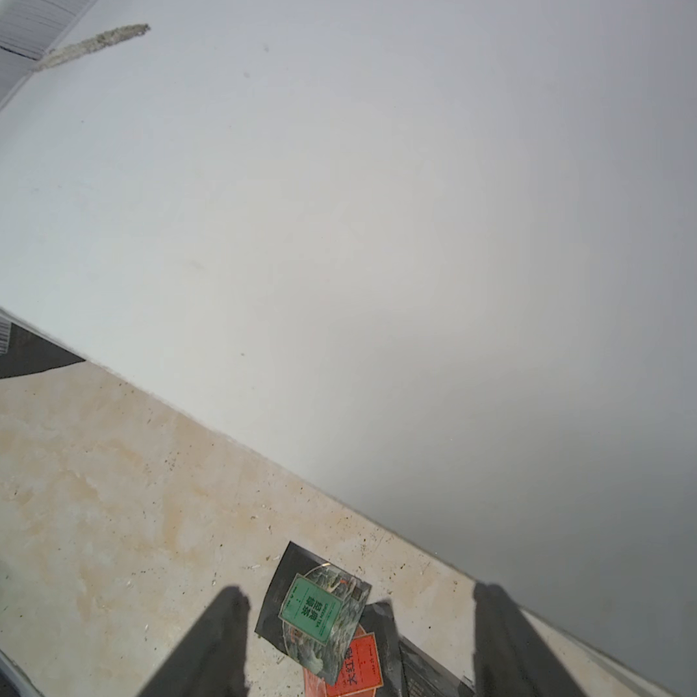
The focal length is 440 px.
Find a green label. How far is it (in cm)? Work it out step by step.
Position in the image: (308, 608)
Opposite edges: (286, 595), (333, 622)
Size in the image = sqrt((333 - 286)^2 + (622 - 595)^2) = 54 px
Real size: about 4.8 cm
Depth = focal length * real size / size in the image = 440 * 4.8 / 54 = 39.1 cm
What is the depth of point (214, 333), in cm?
12.9
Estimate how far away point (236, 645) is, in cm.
8.2
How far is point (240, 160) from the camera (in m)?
0.149
